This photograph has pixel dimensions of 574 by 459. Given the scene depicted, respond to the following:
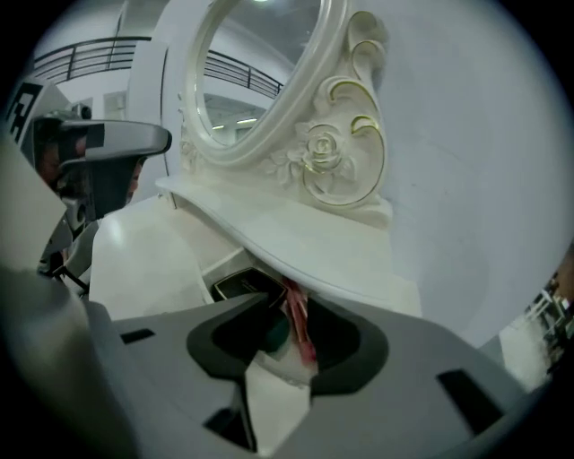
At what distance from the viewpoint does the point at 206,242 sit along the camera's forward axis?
0.27 meters

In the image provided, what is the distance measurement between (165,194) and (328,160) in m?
0.51

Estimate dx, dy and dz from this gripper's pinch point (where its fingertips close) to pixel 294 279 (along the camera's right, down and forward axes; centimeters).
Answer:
(1.3, -0.5, 1.2)

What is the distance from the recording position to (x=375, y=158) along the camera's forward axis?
0.470 feet

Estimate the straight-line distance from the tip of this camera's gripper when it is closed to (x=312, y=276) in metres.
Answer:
0.03

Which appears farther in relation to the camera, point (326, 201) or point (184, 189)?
point (184, 189)

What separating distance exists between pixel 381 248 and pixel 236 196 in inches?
10.42

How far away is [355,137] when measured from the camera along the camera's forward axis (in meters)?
0.15

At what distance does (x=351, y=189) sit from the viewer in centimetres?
18.0

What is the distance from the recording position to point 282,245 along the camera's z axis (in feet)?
0.47

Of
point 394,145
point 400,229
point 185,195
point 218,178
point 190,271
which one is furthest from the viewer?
point 218,178

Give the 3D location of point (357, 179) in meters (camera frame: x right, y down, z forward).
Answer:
(0.097, -0.066, 0.170)

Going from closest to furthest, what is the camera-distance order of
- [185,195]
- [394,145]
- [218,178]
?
[394,145], [185,195], [218,178]

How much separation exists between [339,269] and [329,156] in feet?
0.46

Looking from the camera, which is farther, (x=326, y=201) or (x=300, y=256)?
(x=326, y=201)

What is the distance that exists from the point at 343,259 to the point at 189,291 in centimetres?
21.7

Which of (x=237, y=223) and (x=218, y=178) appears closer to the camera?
(x=237, y=223)

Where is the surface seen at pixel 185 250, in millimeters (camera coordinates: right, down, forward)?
(-209, 48, 235)

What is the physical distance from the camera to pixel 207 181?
0.36m

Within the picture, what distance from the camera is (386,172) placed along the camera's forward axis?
14.4 centimetres

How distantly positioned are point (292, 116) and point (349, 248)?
203 mm

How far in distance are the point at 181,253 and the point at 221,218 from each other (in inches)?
5.63

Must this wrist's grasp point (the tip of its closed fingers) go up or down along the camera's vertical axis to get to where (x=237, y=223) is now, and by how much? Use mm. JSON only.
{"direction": "up", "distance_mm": 57}

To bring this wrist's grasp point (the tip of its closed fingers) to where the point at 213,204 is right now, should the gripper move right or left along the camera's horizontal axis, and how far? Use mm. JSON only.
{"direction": "left", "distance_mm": 123}

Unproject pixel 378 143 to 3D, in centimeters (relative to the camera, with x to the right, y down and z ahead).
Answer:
(11.2, -10.3, 13.3)

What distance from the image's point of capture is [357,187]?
174mm

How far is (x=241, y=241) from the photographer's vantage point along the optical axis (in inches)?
6.02
